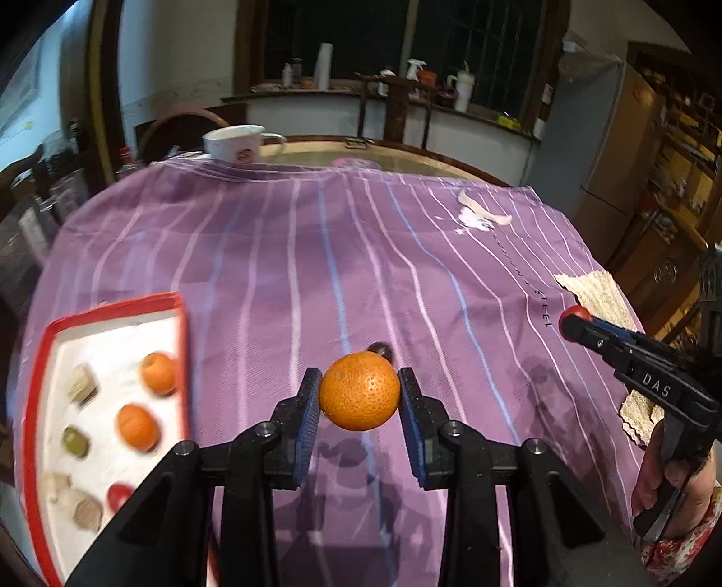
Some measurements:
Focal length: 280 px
What's the additional depth of point 247,367 compared with point 310,491 in mm? Digits only. Answer: 54
How far is point 590,230 from me, looking through this camera in mm? Digits only. Answer: 964
is point 445,74 further away than 780 mm from cam
Return a boolean. Answer: True
How much distance separates the camera from point 514,153 in mm? Digits only. Answer: 1379
Give me the range from the camera to point 584,206. Answer in mm. Digits only. Answer: 985
For this image, determine the depth of point 539,146. Answer in mm. Digits only. Answer: 1284
